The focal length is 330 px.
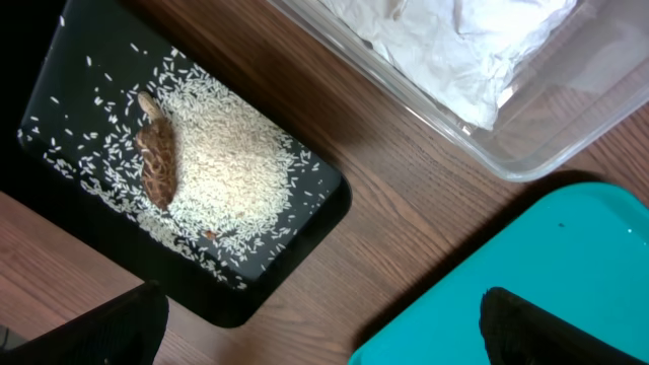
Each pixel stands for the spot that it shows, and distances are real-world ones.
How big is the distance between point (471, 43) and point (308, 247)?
19.2cm

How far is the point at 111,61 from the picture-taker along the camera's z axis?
253 millimetres

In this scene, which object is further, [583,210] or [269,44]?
[583,210]

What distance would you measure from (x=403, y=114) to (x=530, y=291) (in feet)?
0.657

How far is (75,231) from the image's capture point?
10.73 inches

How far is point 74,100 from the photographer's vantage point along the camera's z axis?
0.880 feet

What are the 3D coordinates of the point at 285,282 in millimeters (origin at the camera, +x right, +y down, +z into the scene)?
(-39, 96, 319)

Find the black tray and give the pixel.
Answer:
(70, 70)

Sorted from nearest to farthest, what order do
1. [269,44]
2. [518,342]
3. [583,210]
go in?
1. [518,342]
2. [269,44]
3. [583,210]

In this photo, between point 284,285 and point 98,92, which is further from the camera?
point 284,285

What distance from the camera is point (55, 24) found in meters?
0.246

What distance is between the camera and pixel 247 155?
0.878 feet

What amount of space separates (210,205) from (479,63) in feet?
0.764

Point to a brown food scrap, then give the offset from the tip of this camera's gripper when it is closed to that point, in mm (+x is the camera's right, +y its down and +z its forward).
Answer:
(157, 157), offset (-130, -54, 159)

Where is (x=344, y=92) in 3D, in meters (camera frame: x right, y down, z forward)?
(0.014, -0.069, 0.249)

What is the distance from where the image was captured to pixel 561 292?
11.47 inches

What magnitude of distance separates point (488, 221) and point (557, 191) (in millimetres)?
55

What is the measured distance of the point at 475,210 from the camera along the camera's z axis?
274 mm

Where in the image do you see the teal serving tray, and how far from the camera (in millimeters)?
(549,265), 283 millimeters

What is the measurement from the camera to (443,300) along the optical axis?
306 mm
